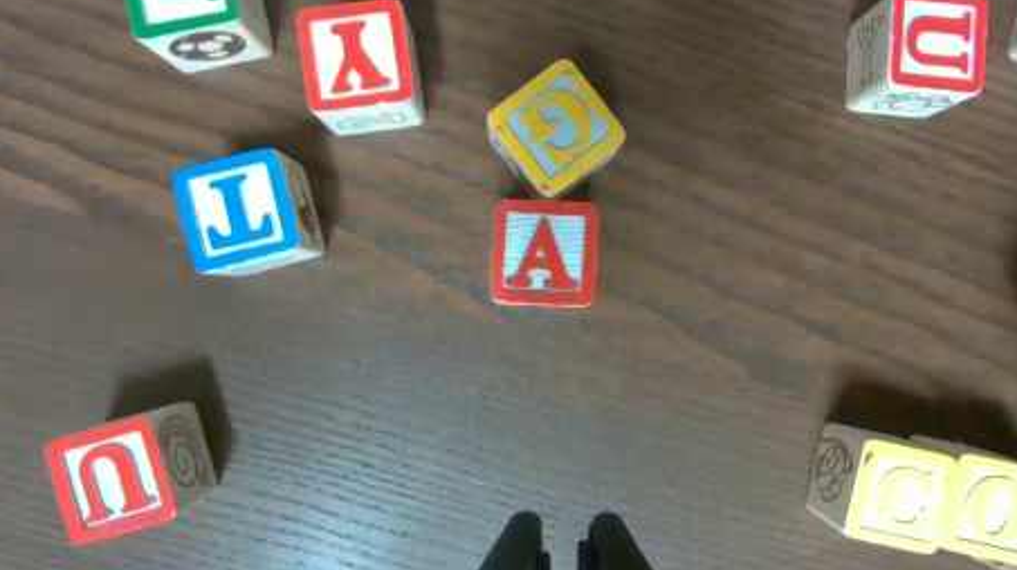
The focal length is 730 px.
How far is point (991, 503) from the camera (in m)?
0.219
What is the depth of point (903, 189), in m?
0.248
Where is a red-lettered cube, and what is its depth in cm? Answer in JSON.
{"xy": [358, 39], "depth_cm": 20.7}
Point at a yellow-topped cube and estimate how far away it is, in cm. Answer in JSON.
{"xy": [557, 131], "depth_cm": 21.1}
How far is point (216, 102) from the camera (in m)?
0.233
